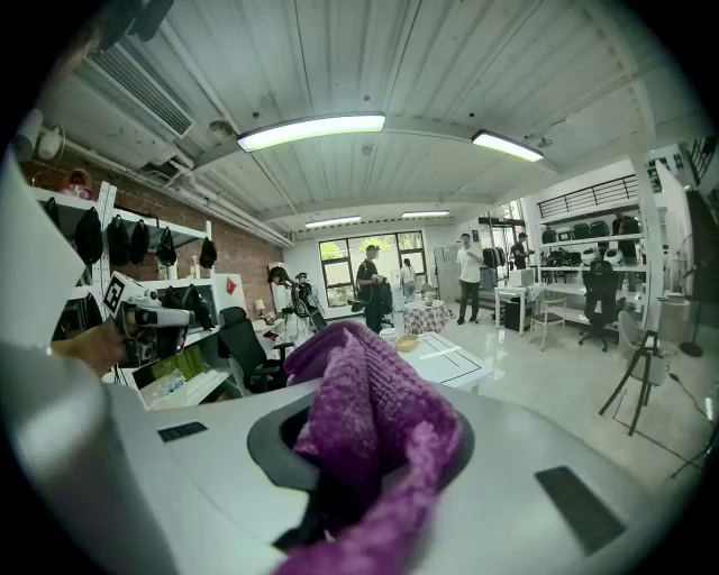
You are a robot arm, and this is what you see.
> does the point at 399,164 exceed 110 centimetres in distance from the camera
Yes
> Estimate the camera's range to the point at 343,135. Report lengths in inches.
About 64.6 inches.
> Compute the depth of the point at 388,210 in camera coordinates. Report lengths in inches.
Around 178.9 inches.
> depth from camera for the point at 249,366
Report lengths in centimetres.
It's 143.9 centimetres away.
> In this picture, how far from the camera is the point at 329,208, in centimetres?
Depth: 342.1 centimetres.
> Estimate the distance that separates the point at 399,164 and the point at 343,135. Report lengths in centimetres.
Roughly 115.4 centimetres in a straight line.
